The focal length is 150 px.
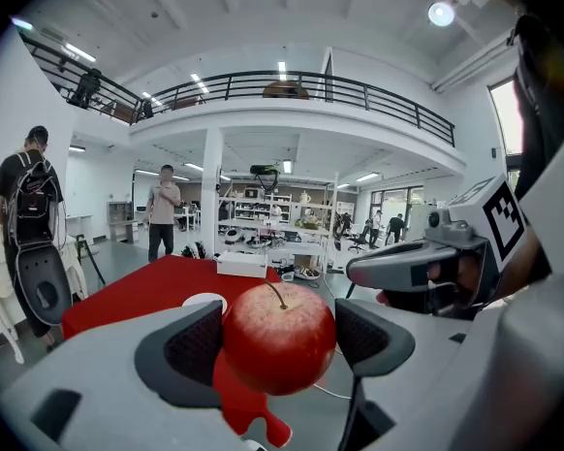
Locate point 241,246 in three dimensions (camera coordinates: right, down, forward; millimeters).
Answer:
(-713, 377, 2515)

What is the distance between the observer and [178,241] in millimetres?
4142

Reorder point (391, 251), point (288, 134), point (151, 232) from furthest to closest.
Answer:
1. point (288, 134)
2. point (151, 232)
3. point (391, 251)

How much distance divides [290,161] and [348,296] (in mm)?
3322

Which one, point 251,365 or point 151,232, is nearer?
point 251,365

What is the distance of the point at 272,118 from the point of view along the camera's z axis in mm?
2051

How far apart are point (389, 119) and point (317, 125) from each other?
51.52 inches

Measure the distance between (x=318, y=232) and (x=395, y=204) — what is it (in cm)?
478.5

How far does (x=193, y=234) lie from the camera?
5.17 m

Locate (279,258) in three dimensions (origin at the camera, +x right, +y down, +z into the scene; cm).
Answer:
(-4.1, 57.4, 249.6)

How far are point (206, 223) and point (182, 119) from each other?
2.07 metres

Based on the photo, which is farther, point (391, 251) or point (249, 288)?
point (249, 288)

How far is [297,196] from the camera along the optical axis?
5.91m

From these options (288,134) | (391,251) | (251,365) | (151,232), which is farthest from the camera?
(288,134)

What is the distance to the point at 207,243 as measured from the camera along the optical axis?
7.809 feet

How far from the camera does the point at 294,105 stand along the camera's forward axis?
6.283 feet

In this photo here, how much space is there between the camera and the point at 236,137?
300.7cm

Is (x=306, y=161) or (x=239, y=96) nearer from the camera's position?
(x=239, y=96)

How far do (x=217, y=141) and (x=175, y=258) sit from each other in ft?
7.20

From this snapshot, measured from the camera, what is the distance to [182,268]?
0.68m

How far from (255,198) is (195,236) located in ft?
12.45

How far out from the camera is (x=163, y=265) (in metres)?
0.66

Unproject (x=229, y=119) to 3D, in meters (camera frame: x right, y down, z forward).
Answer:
(-0.873, -1.782, 2.076)
